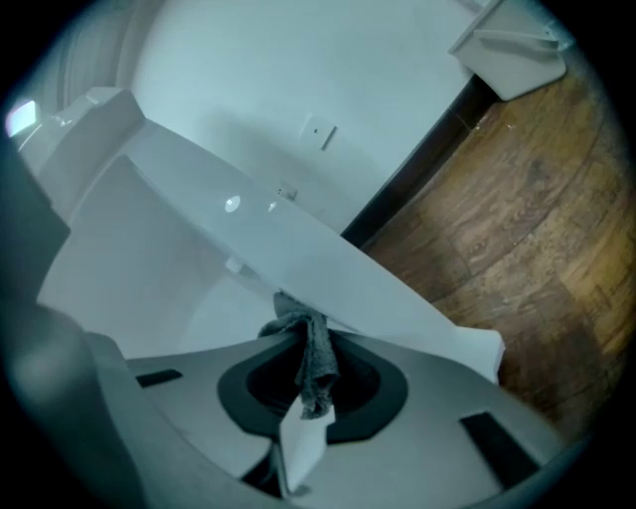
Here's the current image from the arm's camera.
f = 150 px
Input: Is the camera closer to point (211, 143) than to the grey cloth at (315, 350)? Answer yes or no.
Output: No.
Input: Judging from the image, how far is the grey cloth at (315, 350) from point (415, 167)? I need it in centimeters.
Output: Approx. 51.0 cm.
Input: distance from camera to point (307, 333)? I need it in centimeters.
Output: Approx. 9.6 cm.
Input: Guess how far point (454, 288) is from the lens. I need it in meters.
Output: Approx. 0.161 m.
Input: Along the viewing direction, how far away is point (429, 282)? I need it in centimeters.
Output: Approx. 20.8 cm.
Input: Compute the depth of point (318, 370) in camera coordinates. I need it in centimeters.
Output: Approx. 8.0 cm.
